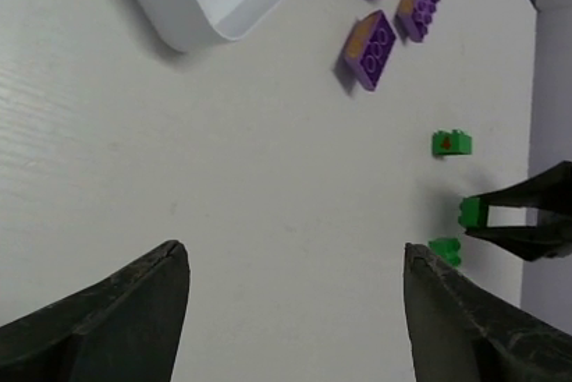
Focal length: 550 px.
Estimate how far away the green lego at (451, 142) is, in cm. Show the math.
Actual size ≈ 4.2 cm
Edge pixels: (432, 142), (472, 142)
Size in pixels = 472 - 432 = 40 px
Distance from the camera = focal length × actual size / size in pixels = 550 × 4.2 / 40 = 57.8 cm
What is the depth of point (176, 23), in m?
0.29
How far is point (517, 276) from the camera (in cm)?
79.4
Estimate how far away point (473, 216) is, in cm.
58.7
